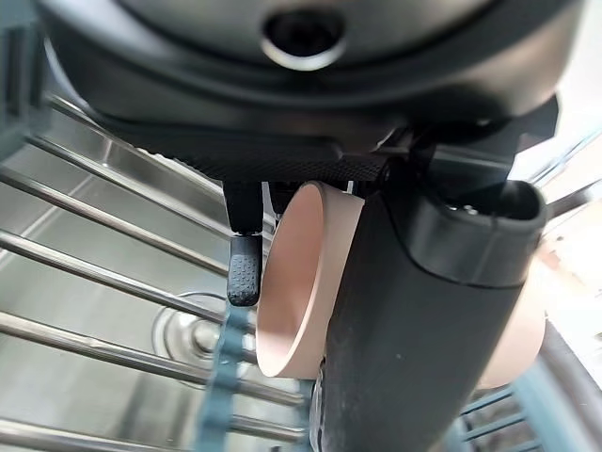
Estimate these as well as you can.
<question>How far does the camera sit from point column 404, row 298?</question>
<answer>Looking through the camera, point column 404, row 298 is about 2.5 inches away.</answer>
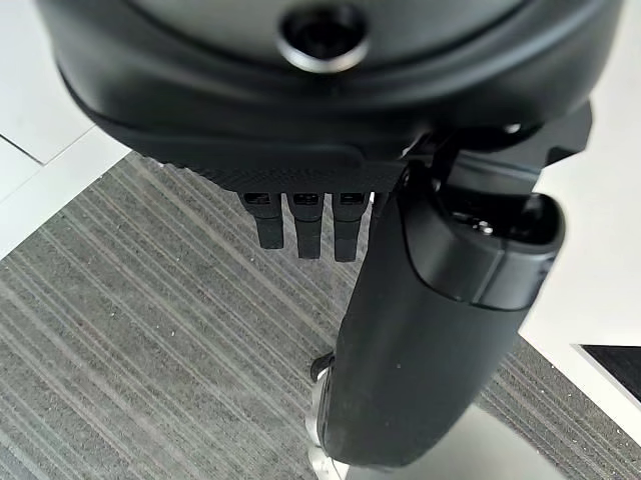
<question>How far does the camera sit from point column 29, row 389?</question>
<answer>Looking through the camera, point column 29, row 389 is about 19.2 inches away.</answer>
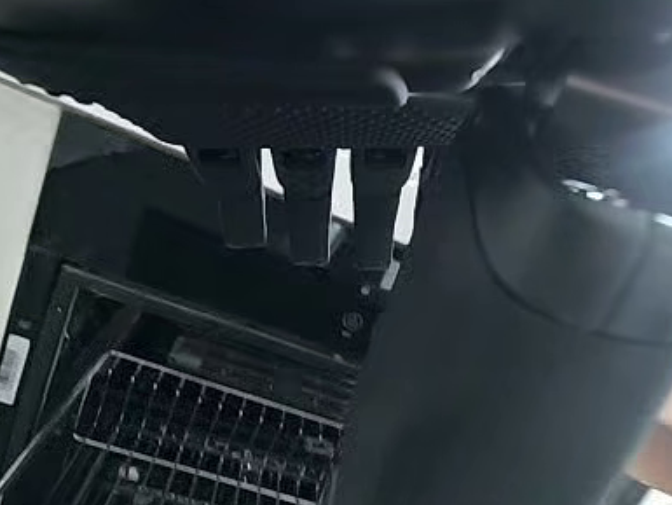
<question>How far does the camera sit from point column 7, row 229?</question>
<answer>Looking through the camera, point column 7, row 229 is about 15.6 inches away.</answer>
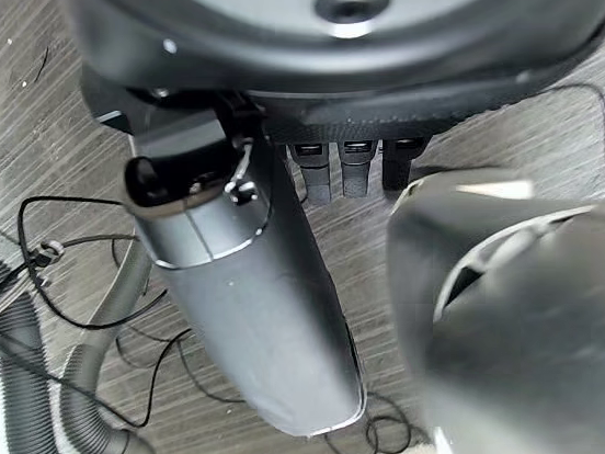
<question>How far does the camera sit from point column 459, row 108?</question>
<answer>Looking through the camera, point column 459, row 108 is about 2.4 inches away.</answer>
